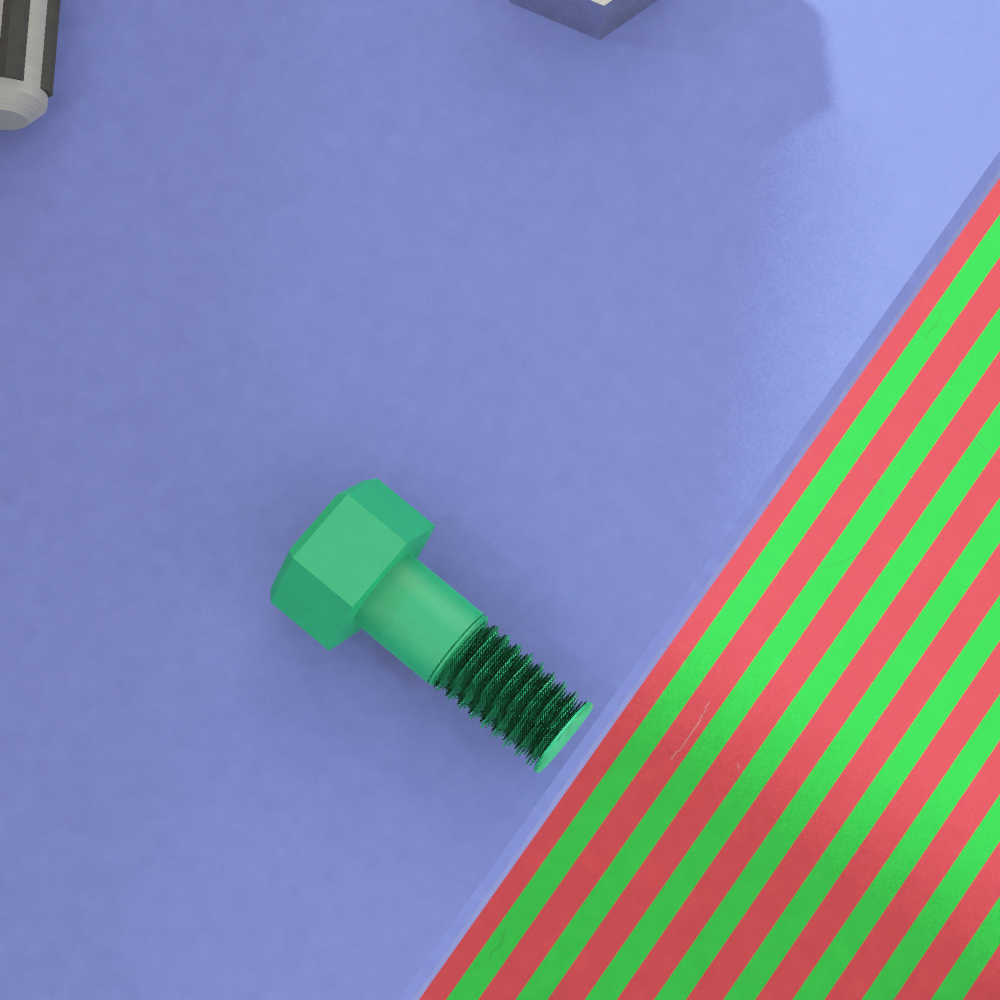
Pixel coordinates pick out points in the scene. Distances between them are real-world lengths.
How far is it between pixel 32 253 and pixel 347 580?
0.303ft

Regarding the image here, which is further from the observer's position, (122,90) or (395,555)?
(122,90)

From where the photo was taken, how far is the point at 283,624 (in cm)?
48.5

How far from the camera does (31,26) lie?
0.492 meters

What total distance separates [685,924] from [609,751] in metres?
0.077

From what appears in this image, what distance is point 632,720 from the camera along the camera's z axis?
1.131m

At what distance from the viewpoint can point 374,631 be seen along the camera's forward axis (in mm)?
469

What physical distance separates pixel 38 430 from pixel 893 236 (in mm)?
161

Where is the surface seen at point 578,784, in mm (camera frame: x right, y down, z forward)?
(33, 118, 1125)

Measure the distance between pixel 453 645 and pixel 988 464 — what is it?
72.5cm

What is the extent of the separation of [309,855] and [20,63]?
15.1 cm

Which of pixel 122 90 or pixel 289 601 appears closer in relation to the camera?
pixel 289 601

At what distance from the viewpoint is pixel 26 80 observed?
1.606ft

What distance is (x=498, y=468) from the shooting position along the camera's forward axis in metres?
0.491

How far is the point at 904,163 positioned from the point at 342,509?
0.127m

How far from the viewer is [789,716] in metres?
1.132

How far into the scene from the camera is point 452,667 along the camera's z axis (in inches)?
18.36

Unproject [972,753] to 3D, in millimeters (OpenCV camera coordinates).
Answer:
(197, 105, 1129)

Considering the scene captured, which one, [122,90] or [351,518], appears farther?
[122,90]

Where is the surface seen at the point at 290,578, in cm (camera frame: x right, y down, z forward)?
(-3.6, 1.3, 46.6)

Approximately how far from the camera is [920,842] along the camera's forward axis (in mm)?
1121
